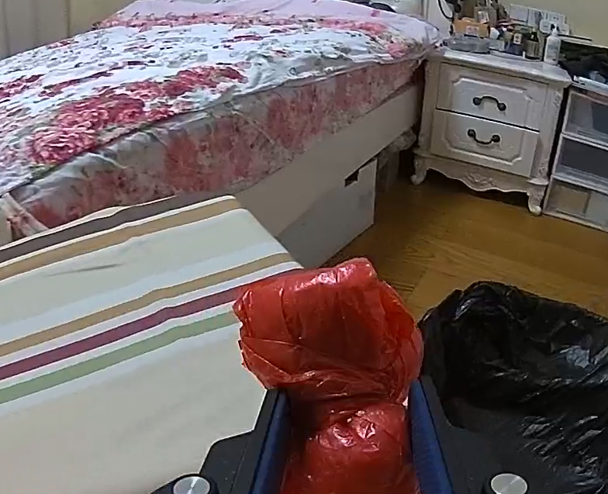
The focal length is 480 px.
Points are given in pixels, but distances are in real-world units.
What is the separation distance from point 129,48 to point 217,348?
135.2 cm

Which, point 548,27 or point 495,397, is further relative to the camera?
point 548,27

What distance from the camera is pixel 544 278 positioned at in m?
1.360

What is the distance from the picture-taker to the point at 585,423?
0.344 m

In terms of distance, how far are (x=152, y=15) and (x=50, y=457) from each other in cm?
234.5

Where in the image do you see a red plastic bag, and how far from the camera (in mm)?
(336, 402), 110 mm

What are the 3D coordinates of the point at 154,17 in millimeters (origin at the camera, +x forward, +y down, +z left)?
(2050, -1118, 742)

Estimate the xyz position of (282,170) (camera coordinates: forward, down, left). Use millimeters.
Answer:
(1047, -170, 48)

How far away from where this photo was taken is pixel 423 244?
5.003 feet

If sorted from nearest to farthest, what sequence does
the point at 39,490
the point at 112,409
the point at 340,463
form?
1. the point at 340,463
2. the point at 39,490
3. the point at 112,409

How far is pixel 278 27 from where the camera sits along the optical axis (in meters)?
1.463

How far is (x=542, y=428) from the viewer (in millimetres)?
363

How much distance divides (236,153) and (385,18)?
101.7cm

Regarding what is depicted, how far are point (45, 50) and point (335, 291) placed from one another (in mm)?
1999

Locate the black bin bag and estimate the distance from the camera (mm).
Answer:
[565, 402], 358 mm

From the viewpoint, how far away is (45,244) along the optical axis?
1.185 feet

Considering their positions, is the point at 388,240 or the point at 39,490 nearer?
the point at 39,490

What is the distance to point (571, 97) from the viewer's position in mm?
1467

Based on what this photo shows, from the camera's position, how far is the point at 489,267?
4.622ft
